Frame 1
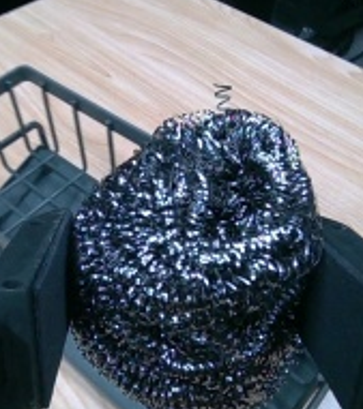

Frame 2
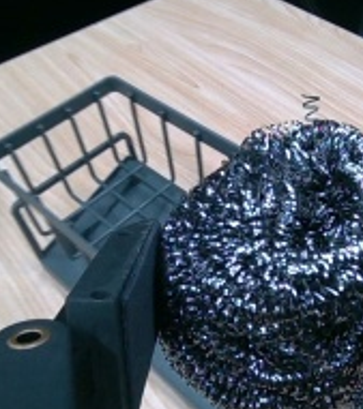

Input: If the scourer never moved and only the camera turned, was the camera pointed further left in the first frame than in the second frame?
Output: No.
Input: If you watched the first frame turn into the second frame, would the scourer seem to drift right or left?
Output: Right.
